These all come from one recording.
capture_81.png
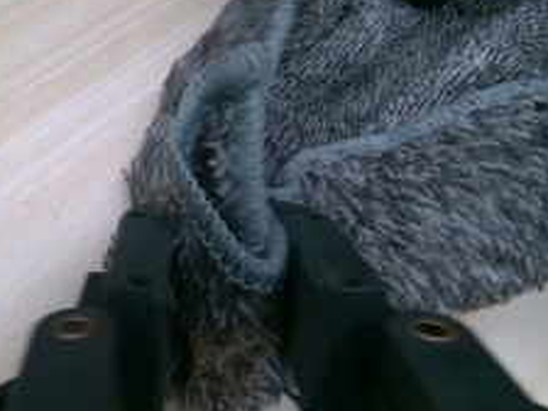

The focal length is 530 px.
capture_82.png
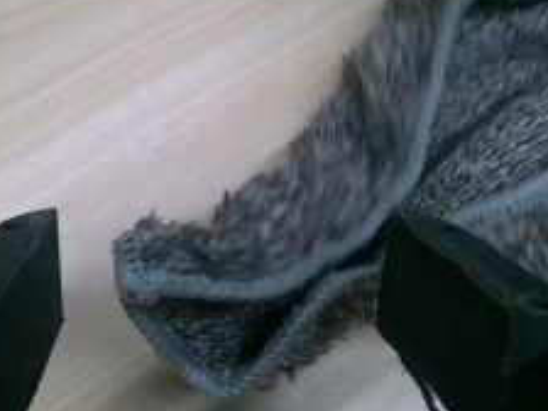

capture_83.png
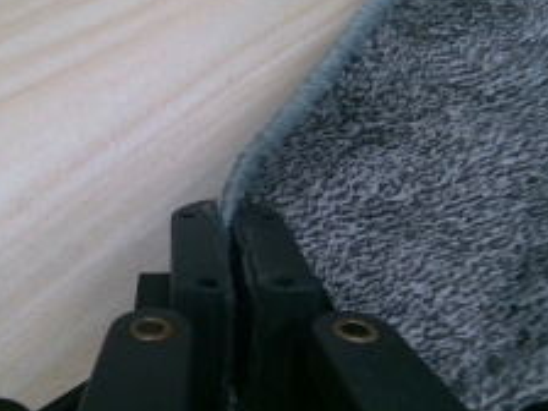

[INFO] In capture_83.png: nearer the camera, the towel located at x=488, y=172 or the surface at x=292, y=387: surface at x=292, y=387
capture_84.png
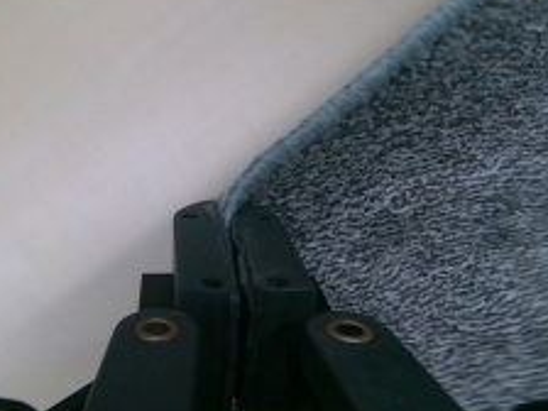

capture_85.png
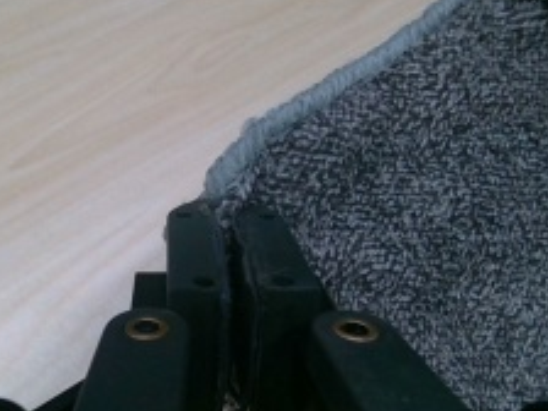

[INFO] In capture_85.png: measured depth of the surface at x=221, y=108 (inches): 9.7
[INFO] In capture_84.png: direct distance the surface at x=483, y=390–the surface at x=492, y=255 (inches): 1.7
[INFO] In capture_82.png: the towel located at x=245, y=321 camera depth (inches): 4.7
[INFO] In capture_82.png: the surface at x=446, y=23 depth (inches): 6.6
